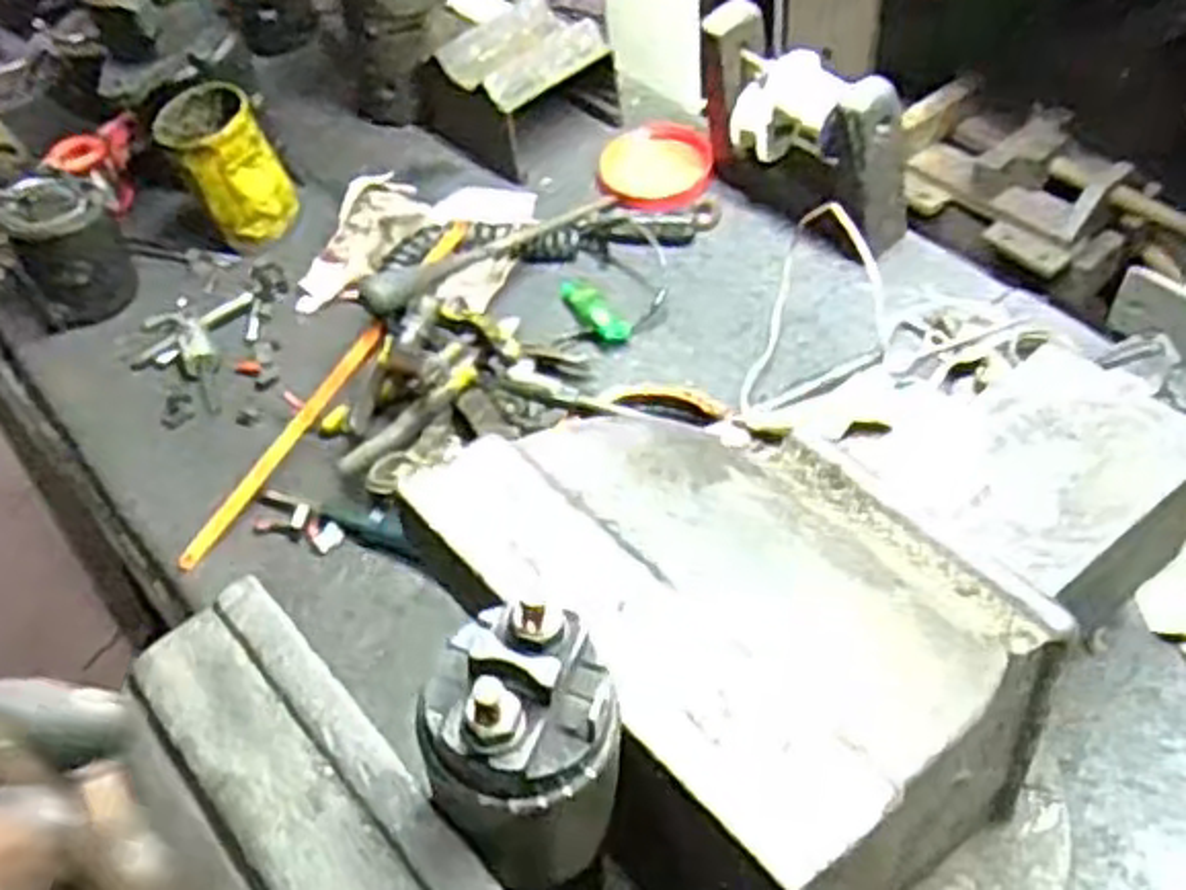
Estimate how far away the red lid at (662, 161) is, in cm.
96.9
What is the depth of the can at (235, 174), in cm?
96.5
